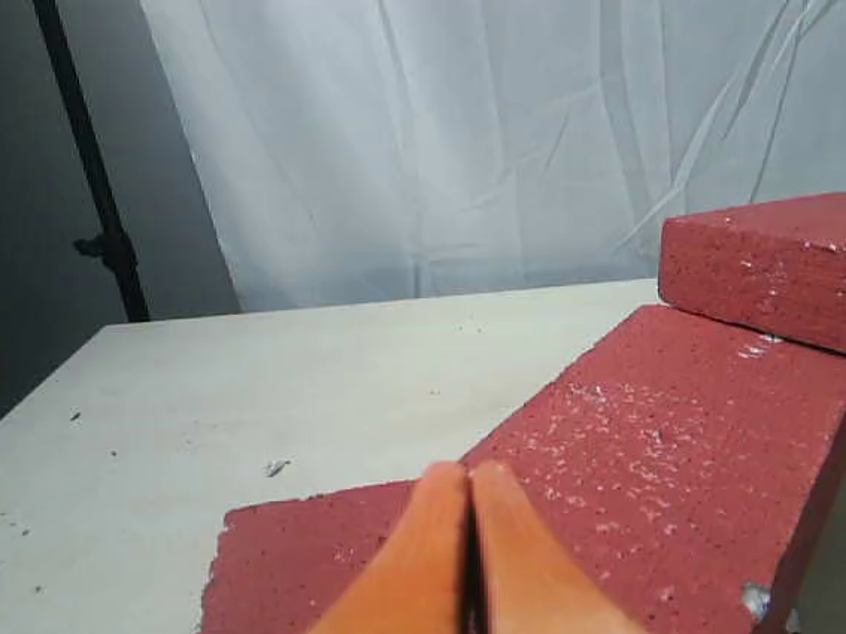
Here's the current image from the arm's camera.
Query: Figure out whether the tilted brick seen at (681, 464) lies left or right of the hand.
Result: right
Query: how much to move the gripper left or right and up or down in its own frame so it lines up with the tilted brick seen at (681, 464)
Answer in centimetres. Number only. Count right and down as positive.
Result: (8.1, 7.6)
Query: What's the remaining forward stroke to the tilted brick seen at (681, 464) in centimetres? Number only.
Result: 14.2
